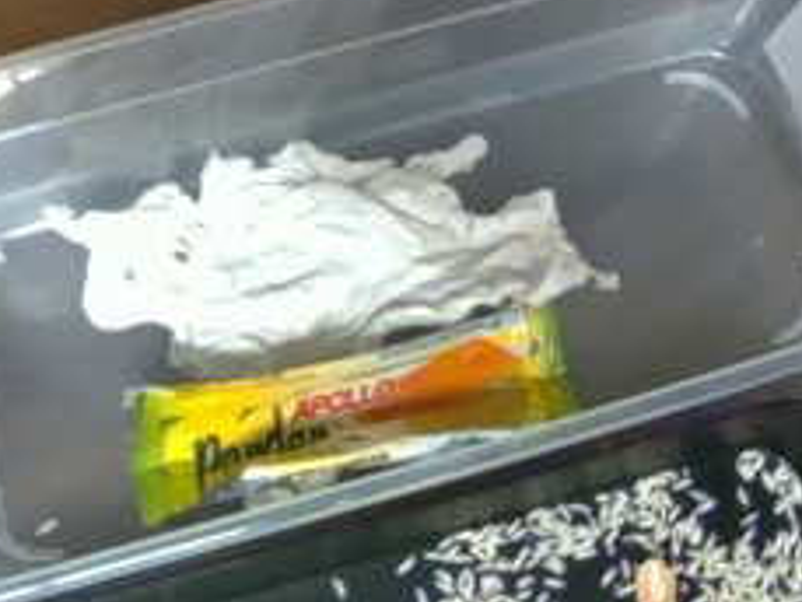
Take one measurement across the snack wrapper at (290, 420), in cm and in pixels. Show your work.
True span ≈ 13.4 cm
Edge pixels: (135, 459), (560, 353)
Apparent span = √((560 - 135)² + (459 - 353)²) = 438 px
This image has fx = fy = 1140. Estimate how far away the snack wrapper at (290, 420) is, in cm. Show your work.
Depth = focal length × true span / apparent span = 1140 × 13.4 / 438 = 34.9 cm
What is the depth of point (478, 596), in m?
0.350
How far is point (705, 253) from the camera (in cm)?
38.7
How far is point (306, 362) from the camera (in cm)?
35.9
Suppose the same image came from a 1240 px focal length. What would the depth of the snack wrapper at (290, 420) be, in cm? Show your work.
Depth = focal length × true span / apparent span = 1240 × 13.4 / 438 = 37.9 cm
